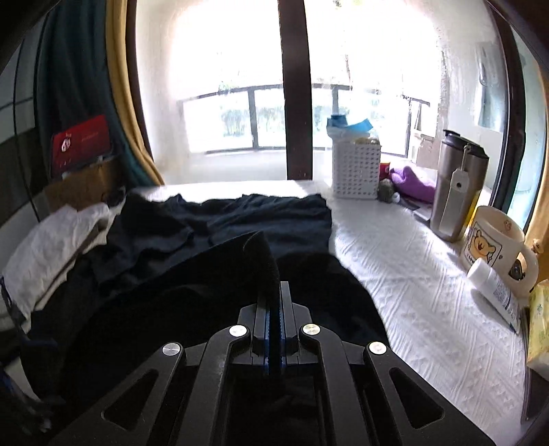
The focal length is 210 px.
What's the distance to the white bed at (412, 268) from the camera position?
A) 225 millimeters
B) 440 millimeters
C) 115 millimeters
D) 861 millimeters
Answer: A
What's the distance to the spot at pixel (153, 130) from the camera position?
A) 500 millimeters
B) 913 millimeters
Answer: A
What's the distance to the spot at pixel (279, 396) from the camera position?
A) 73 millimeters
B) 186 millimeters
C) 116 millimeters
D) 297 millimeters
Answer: C
